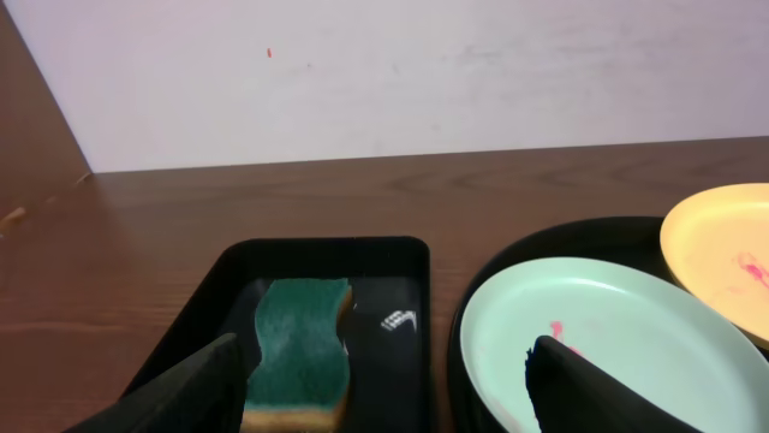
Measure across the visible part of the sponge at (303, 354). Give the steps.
True size ≈ 5.8 cm
Edge pixels: (262, 354), (346, 356)
Size in the image = √((346 − 262)² + (356 − 354)²) = 84 px
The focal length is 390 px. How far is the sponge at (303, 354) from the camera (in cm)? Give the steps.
Distance = focal length × true size ÷ size in the image = 390 × 5.8 ÷ 84 = 26.9 cm
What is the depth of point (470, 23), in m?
0.520
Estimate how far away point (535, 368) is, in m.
0.093
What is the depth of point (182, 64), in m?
0.552
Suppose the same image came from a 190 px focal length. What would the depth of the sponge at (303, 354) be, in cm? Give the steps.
Distance = focal length × true size ÷ size in the image = 190 × 5.8 ÷ 84 = 13.1 cm
